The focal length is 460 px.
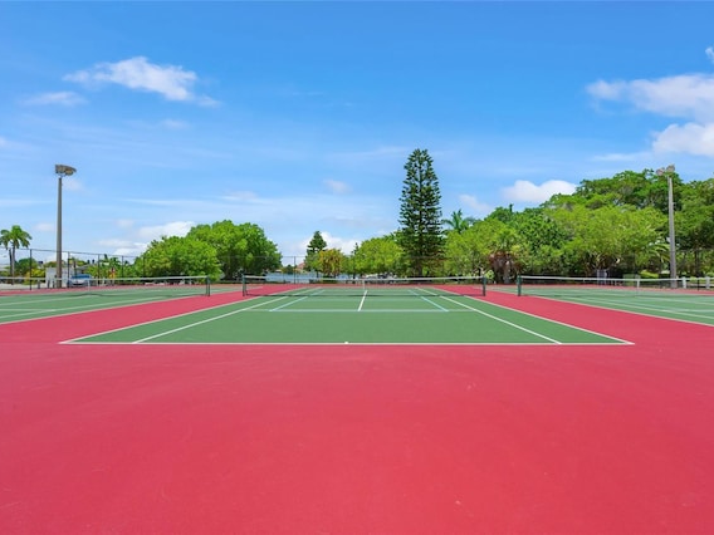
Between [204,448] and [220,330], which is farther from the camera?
[220,330]

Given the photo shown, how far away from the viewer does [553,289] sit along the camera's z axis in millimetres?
34454

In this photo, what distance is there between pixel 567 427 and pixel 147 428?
3965 mm

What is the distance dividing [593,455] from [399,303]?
16475 millimetres

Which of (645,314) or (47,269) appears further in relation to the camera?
(47,269)

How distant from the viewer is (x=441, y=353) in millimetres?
7967

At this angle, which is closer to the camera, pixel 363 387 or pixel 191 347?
pixel 363 387

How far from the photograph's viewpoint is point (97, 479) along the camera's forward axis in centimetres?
345

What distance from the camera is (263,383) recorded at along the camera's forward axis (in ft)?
19.8

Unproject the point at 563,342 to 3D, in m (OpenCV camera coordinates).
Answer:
(4.11, 1.49, 9.06)

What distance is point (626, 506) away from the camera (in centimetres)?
296

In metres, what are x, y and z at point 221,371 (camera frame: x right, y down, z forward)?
(-1.95, 1.50, 6.78)

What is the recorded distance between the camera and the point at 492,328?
37.2 feet

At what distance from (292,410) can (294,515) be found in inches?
78.8

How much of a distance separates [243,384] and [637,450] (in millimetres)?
4385

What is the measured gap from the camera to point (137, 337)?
10137mm

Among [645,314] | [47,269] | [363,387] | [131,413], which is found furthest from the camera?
[47,269]

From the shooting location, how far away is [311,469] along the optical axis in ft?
11.7

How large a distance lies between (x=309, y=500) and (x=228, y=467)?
32.6 inches

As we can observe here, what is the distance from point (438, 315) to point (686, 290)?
2691 cm

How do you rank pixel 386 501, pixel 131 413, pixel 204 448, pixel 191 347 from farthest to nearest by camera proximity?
pixel 191 347, pixel 131 413, pixel 204 448, pixel 386 501

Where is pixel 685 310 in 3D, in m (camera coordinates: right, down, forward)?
(11.71, 1.55, 16.09)

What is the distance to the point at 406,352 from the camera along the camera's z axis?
8.11m
